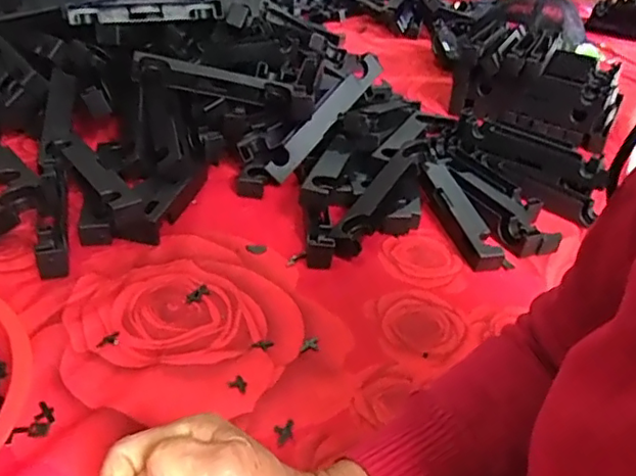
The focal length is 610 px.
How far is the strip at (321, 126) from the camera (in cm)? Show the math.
Opposite edges: (377, 57), (270, 177)
Real size ≈ 19.1 cm
Apparent size = √((377 − 270)² + (177 − 57)²) = 161 px
Depth = focal length × real size ÷ apparent size = 610 × 19.1 ÷ 161 = 72.4 cm
